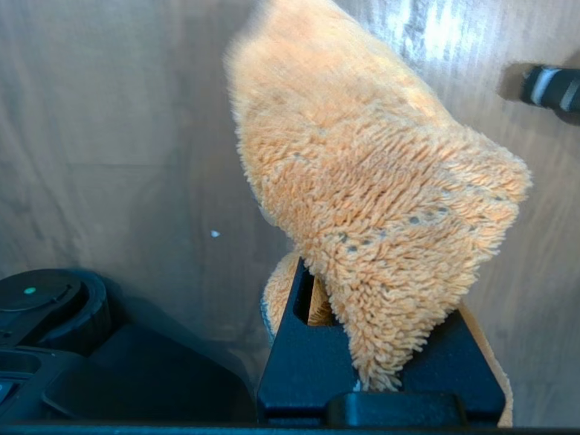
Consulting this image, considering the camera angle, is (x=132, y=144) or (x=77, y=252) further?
(x=77, y=252)

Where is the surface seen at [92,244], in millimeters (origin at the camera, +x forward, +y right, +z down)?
(495, -238, 33)

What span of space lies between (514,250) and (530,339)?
143 millimetres

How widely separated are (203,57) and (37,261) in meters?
0.339

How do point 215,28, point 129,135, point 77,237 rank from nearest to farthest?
1. point 215,28
2. point 129,135
3. point 77,237

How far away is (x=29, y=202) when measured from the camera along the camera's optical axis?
481 mm

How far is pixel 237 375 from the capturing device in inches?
21.79

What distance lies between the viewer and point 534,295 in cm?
45.6

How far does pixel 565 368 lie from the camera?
49.8 centimetres

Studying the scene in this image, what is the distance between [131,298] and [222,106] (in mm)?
282

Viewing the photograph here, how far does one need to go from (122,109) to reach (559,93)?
0.410 metres

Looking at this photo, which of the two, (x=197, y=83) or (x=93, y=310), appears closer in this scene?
(x=197, y=83)

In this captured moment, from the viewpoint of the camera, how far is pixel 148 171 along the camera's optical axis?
0.445m

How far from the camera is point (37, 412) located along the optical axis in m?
0.301

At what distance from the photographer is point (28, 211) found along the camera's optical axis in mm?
486

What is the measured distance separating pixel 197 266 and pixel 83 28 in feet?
0.900

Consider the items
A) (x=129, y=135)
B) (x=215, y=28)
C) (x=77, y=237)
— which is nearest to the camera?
(x=215, y=28)

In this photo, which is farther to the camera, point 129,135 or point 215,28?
point 129,135

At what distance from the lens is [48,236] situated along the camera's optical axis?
49.8 centimetres

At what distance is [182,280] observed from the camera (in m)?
0.501

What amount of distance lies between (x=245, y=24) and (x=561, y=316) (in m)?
0.507

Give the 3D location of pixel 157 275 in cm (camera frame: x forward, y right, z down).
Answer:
(50.2, -16.3, 7.2)

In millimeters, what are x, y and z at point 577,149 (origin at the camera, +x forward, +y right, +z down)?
(379, 303, -72)
